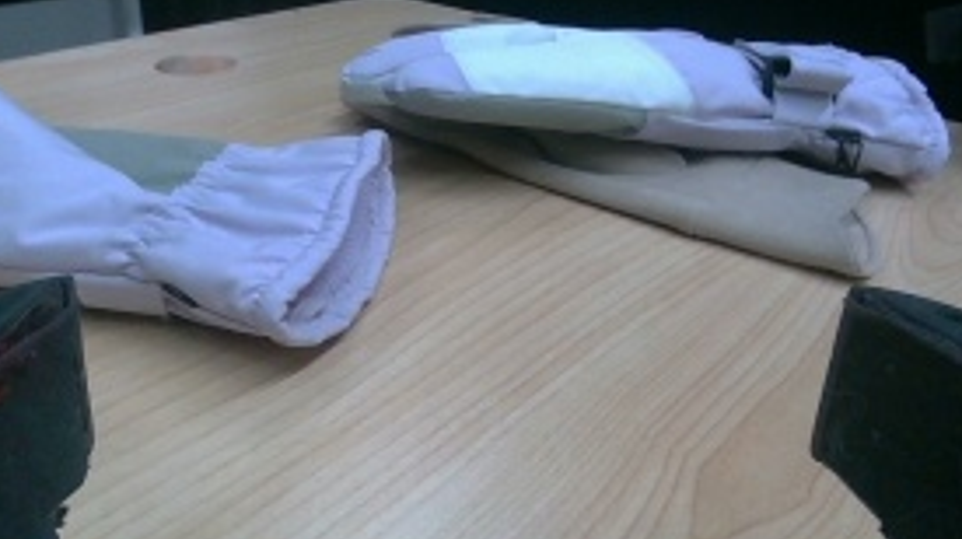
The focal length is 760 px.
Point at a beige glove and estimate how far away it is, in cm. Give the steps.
Position in the image: (708, 194)
Endpoints: (391, 112), (869, 232)
Size in pixels = √((869 − 391)² + (232 − 112)²) = 493 px
Real size ≈ 20.2 cm
Depth = focal length × real size / size in pixels = 760 × 20.2 / 493 = 31.1 cm
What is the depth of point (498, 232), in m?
0.288
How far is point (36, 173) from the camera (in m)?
0.237
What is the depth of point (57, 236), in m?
0.227
